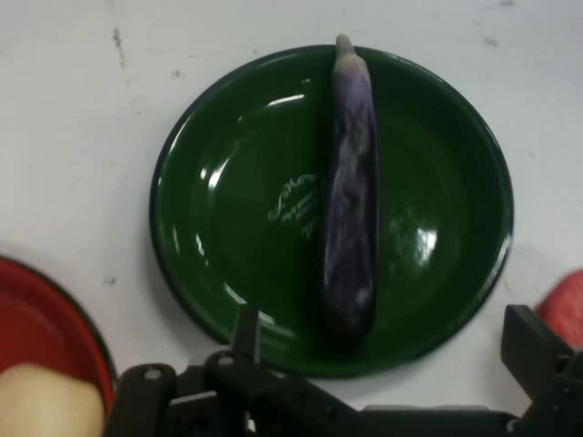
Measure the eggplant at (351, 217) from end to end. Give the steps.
Physical span ≈ 18.7 cm
Edges: (347, 345), (357, 56)
Span in pixels = sqrt((357 - 347)^2 + (345 - 56)^2) = 289 px
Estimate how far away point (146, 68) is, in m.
0.43
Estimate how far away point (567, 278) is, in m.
0.29
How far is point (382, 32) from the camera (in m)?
0.43
